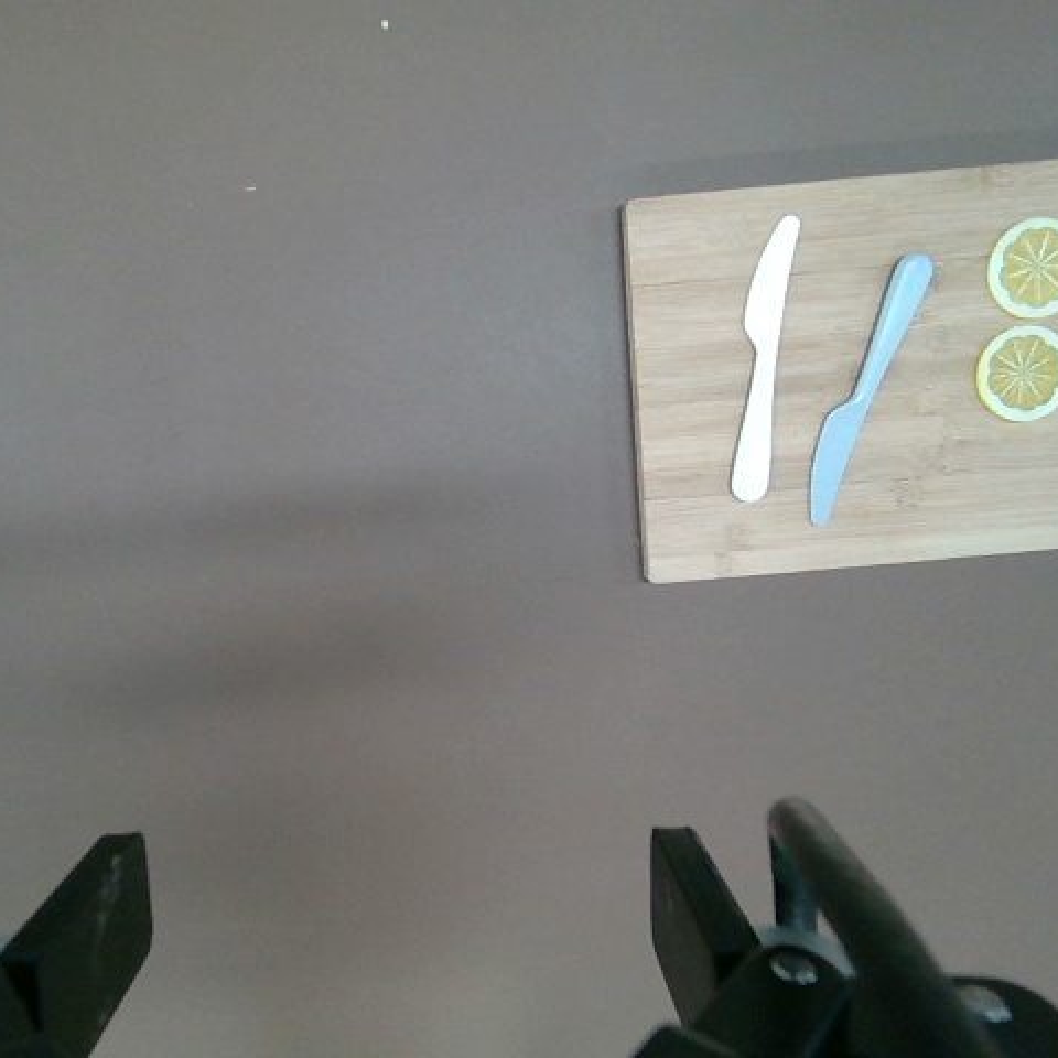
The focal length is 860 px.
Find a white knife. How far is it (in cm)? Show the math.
Pixel: (774, 265)
Endpoints: (743, 501), (778, 221)
Apparent span = √((778 - 743)² + (501 - 221)²) = 282 px
Real span ≈ 17.0 cm
Distance = focal length · real span / apparent span = 860 · 17.0 / 282 = 51.8 cm
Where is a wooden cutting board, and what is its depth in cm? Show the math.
Pixel: (946, 479)
Endpoints: (883, 178), (916, 560)
Apparent span = √((916 - 883)² + (560 - 178)²) = 383 px
Real span ≈ 23.6 cm
Distance = focal length · real span / apparent span = 860 · 23.6 / 383 = 53.0 cm
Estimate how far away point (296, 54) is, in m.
0.513
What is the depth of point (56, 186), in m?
0.527
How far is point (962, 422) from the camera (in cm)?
52.7
